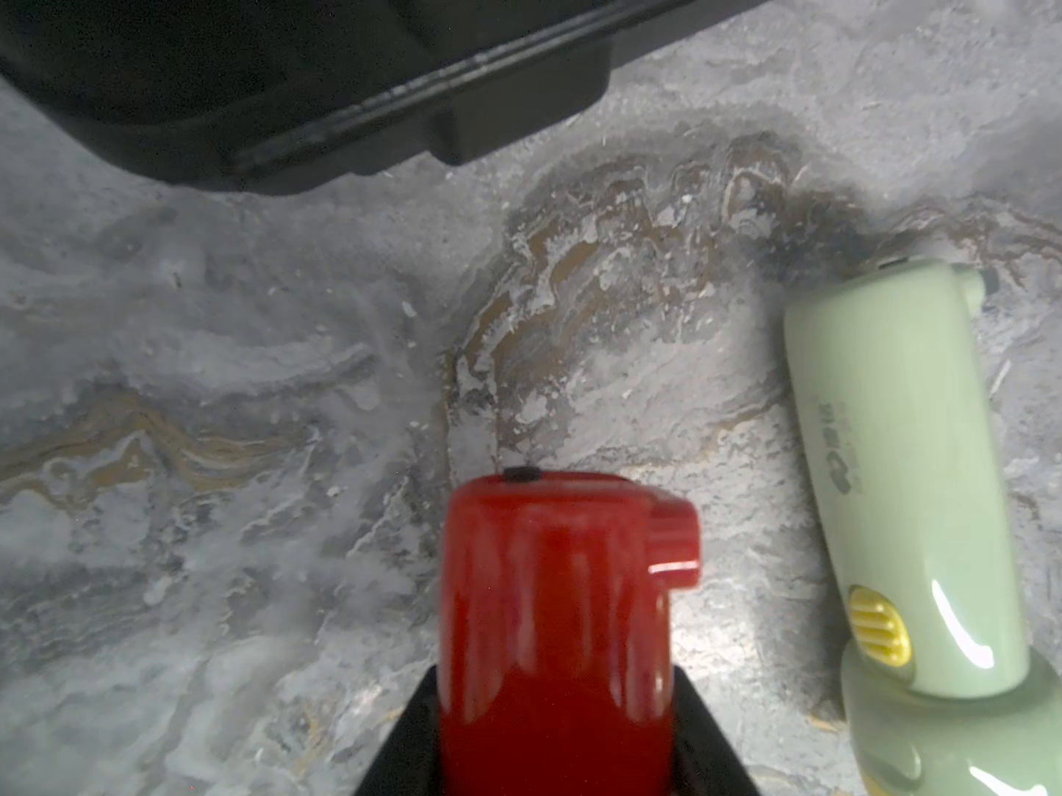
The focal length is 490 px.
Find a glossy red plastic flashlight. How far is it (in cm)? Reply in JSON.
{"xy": [567, 552], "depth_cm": 6.8}
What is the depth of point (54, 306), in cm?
11.0
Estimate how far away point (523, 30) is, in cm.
7.4
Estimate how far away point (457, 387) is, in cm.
12.2
